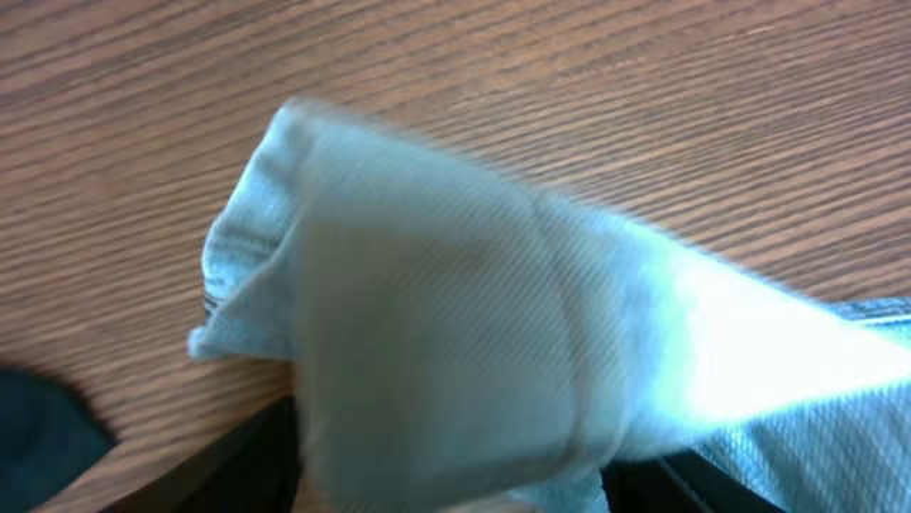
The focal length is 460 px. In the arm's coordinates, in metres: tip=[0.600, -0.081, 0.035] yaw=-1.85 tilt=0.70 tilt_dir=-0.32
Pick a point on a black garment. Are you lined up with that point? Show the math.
Black garment: at (54, 441)
Going straight down, the gripper lands at: (449, 410)
Error right in the picture ≈ -0.109 m
Error up in the picture ≈ -0.009 m
Picture right, in the arm's axes = (cos(yaw), sin(yaw)) = (cos(-1.85), sin(-1.85)) = (-0.276, -0.961)
Picture up, in the arm's axes = (-sin(yaw), cos(yaw)) = (0.961, -0.276)
Move = error right · picture right + error up · picture up = -0.109 · (-0.276, -0.961) + (-0.009) · (0.961, -0.276) = (0.021, 0.107) m
Target = tip + move = (0.600, -0.081) + (0.021, 0.107) = (0.621, 0.026) m
Length of the move = √(0.021² + 0.107²) = 0.109 m
Lined up (within 0.02 m)? 0.109 ≥ 0.02, so no
